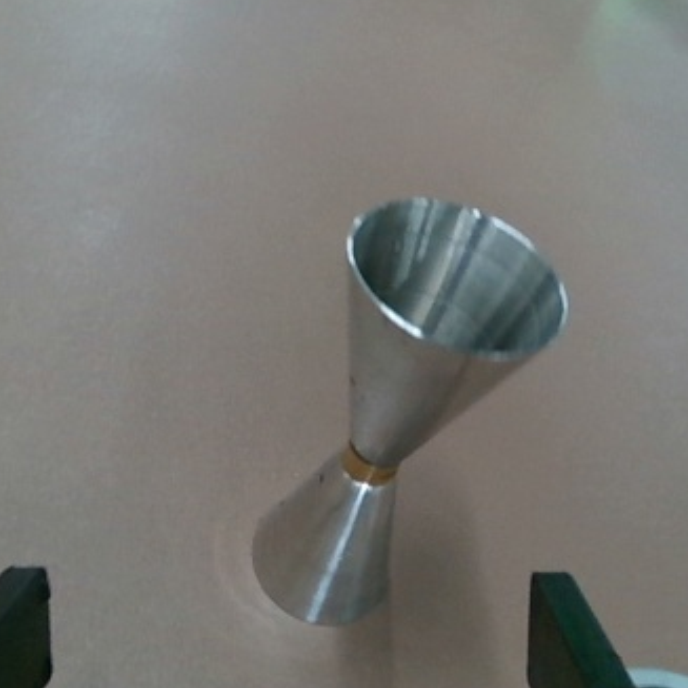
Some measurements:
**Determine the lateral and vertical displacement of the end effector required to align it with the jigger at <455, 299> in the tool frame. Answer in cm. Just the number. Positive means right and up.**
[+3.6, +5.5]

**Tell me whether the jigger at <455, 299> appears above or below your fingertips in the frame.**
above

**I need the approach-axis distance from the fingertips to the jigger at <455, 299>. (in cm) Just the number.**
3.1

